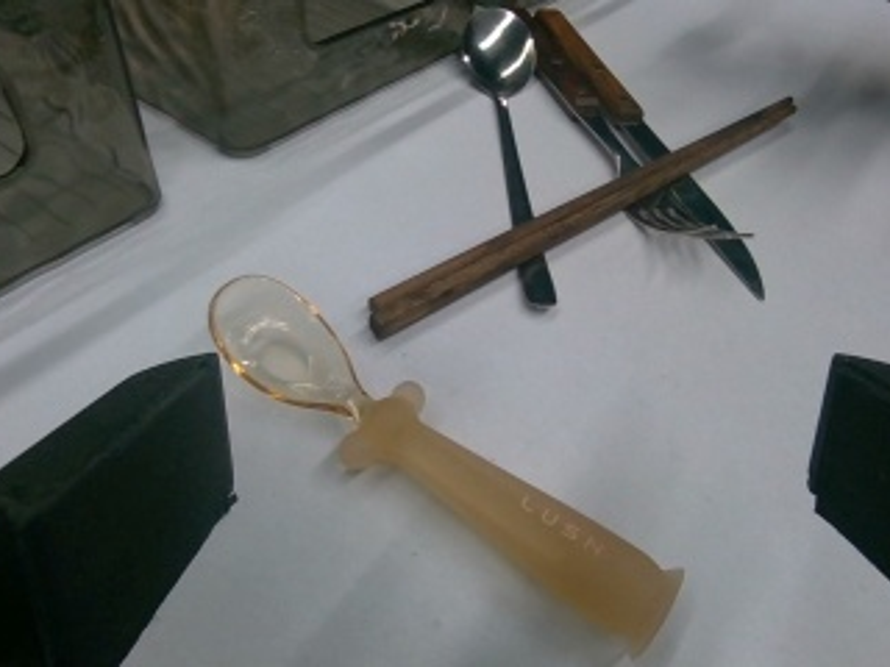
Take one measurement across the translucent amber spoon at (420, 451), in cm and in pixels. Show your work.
Actual size ≈ 14.0 cm
Opposite edges: (211, 299), (659, 625)
Size in the image = sqrt((659 - 211)^2 + (625 - 299)^2) = 554 px
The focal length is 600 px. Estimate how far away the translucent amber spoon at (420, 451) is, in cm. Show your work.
Distance = focal length * actual size / size in the image = 600 * 14.0 / 554 = 15.2 cm
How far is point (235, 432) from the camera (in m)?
0.149
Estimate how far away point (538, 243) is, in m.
0.204
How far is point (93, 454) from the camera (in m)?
0.060
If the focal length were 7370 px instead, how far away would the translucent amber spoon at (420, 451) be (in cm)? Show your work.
Distance = focal length * actual size / size in the image = 7370 * 14.0 / 554 = 186.2 cm
